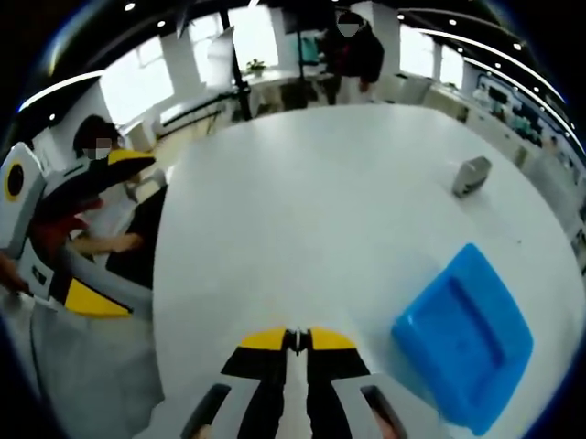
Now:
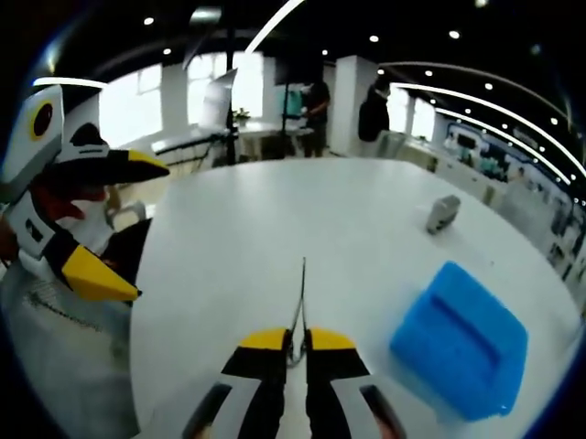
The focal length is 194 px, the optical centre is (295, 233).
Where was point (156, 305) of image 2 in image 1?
[176, 285]
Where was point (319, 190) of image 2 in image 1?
[338, 144]
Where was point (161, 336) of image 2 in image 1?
[182, 315]
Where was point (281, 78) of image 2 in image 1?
[291, 26]
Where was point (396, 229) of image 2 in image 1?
[421, 191]
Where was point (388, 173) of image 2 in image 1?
[415, 123]
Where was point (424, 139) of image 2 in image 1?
[453, 86]
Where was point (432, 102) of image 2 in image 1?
[460, 51]
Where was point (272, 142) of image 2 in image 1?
[291, 89]
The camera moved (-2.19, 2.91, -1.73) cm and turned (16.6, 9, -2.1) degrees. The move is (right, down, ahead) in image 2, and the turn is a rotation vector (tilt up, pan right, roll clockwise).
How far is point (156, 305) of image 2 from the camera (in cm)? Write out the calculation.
In image 1: (176, 285)
Lens distortion: too large to triangulate
Depth by eye ≈ 17.1 cm
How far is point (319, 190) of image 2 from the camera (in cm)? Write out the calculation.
In image 1: (338, 144)
Lens distortion: too large to triangulate
Depth by eye ≈ 44.6 cm
